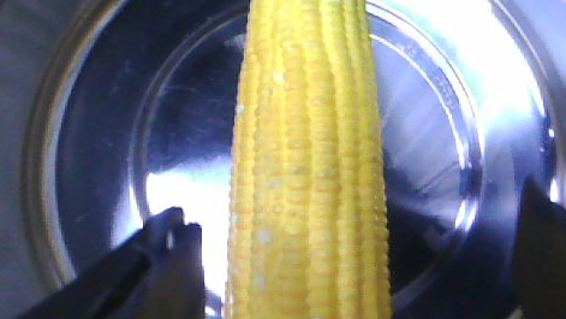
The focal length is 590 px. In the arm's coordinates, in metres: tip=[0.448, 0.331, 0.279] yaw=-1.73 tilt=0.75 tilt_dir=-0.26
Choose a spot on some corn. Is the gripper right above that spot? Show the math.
Corn: pixel (307, 315)
Going straight down, the gripper lands at: (343, 269)
Gap right in the picture ≈ -0.009 m
Gap up in the picture ≈ -0.012 m
Picture right, in the arm's axes = (cos(yaw), sin(yaw)) = (cos(-1.73), sin(-1.73)) = (-0.159, -0.987)
Picture up, in the arm's axes = (-sin(yaw), cos(yaw)) = (0.987, -0.159)
Move = gap right × picture right + gap up × picture up = -0.009 × (-0.159, -0.987) + (-0.012) × (0.987, -0.159) = (-0.010, 0.011) m
New position = tip + move = (0.448, 0.331) + (-0.010, 0.011) = (0.438, 0.342) m
Distance to move = √((-0.010)² + 0.011²) = 0.015 m
Lined up (within 0.02 m)? 0.015 < 0.02, so yes
